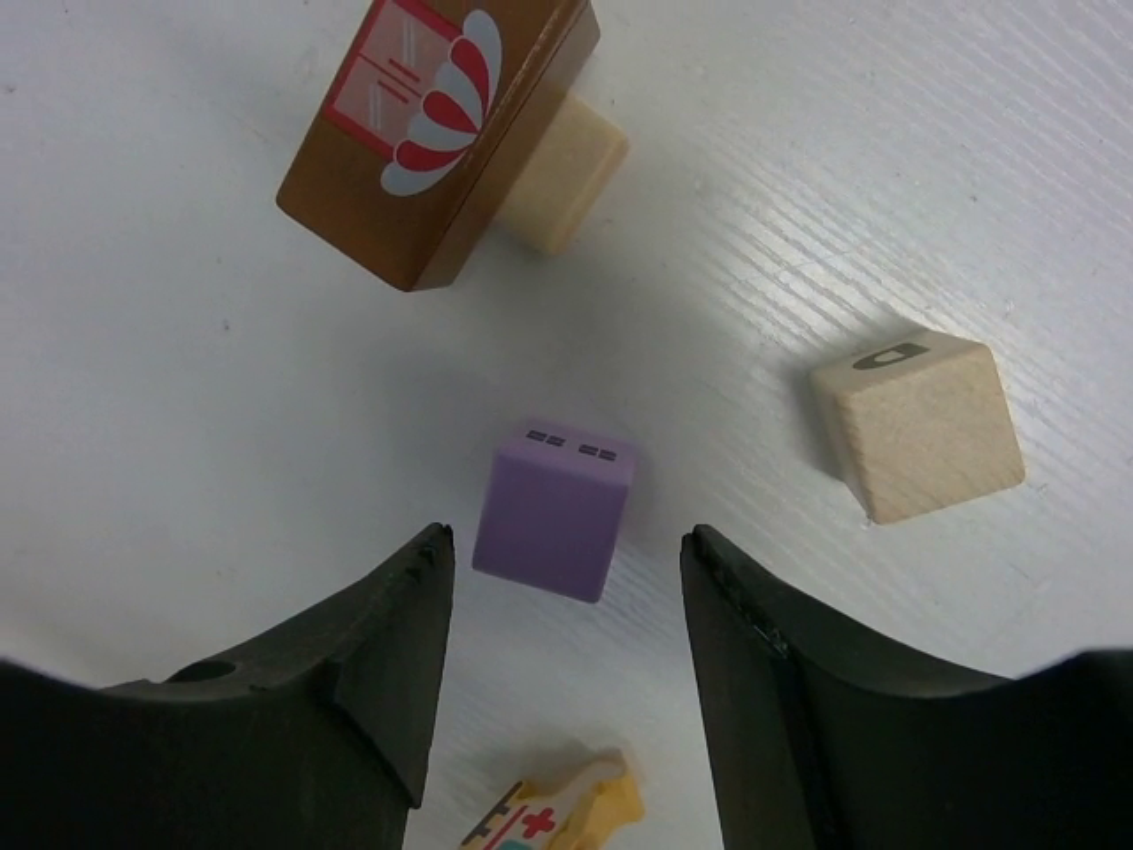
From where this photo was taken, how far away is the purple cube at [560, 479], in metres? Roughly 0.149 metres
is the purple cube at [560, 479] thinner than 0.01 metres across Nope
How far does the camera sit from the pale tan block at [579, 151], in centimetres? Roughly 14.4 centimetres
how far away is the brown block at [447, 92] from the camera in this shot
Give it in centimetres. Roughly 11.6 centimetres
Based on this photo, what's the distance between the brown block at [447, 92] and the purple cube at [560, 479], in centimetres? Roughly 7.7 centimetres
